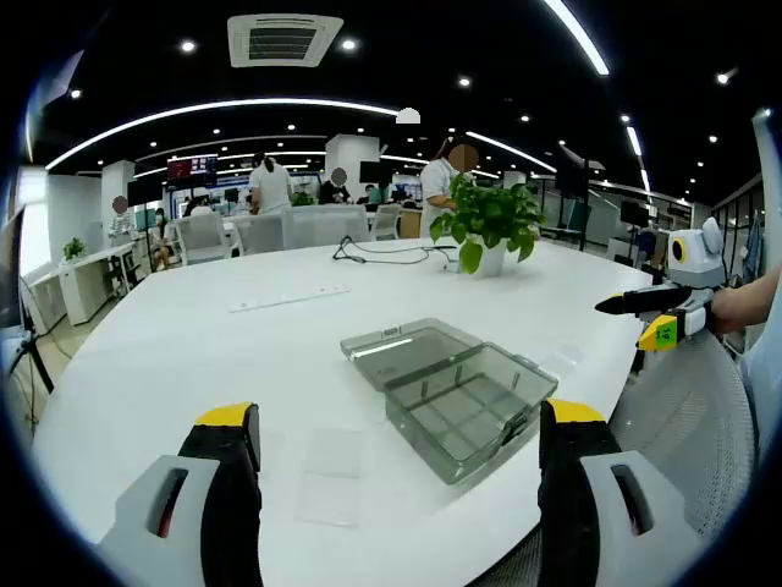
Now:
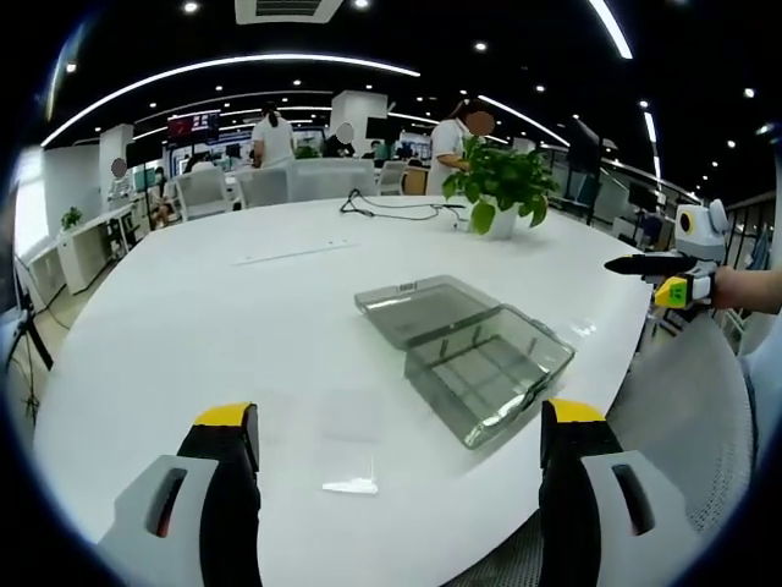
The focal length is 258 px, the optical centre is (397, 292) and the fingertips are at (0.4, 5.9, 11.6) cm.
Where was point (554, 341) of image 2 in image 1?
[536, 375]
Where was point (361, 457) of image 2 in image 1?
[346, 491]
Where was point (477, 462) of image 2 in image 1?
[456, 497]
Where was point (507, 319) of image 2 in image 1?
[489, 357]
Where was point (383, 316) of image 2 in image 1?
[366, 360]
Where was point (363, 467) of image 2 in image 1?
[347, 501]
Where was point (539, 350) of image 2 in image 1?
[523, 384]
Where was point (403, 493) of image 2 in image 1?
[386, 524]
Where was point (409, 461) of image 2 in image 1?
[391, 496]
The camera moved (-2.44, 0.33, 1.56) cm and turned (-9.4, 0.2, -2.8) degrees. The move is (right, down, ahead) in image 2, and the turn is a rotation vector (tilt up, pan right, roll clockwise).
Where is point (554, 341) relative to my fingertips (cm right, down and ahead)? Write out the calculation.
Match in image 1: (536, 375)
Lens distortion: too large to triangulate
Depth ~ 25.4 cm
Right of the camera ~ 18.0 cm
Down from the camera ~ 5.7 cm
Offset = (right, down, depth) - fingertips = (18.0, 5.7, 25.4) - (0.4, 5.9, 11.6) = (17.6, -0.2, 13.8) cm
Would the fingertips close on that exact spot? no
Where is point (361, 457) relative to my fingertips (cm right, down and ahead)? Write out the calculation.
Match in image 1: (346, 491)
Lens distortion: too large to triangulate
Depth ~ 17.7 cm
Right of the camera ~ -2.9 cm
Down from the camera ~ 13.3 cm
Offset = (right, down, depth) - fingertips = (-2.9, 13.3, 17.7) - (0.4, 5.9, 11.6) = (-3.3, 7.4, 6.1) cm
Would the fingertips close on that exact spot? no
